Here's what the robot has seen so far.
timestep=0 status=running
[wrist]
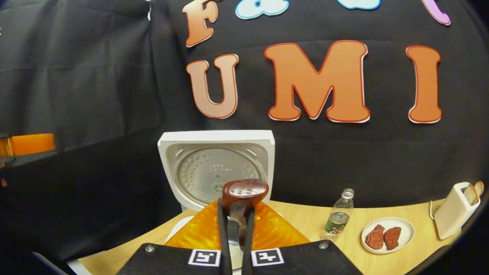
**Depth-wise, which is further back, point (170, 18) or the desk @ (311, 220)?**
Point (170, 18).

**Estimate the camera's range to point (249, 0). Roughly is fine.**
It's roughly 56 cm from the lens.

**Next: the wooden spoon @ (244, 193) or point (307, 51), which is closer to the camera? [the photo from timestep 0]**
The wooden spoon @ (244, 193) is nearer.

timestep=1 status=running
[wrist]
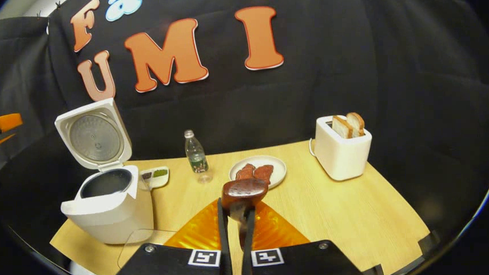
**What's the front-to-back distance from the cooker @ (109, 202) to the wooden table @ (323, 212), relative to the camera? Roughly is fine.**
Roughly 12 cm.

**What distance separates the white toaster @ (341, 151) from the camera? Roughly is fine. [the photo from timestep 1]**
Roughly 46 cm.

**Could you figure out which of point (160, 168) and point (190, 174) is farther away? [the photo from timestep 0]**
Point (160, 168) is more distant.

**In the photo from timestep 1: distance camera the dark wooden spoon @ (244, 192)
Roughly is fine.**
Somewhere near 11 cm.

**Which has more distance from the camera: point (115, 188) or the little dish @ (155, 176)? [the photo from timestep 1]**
The little dish @ (155, 176) lies farther out.

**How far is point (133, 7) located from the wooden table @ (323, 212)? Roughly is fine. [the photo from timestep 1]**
Estimated: 116 cm.

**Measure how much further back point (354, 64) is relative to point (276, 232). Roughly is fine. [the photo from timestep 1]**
Just about 56 cm.

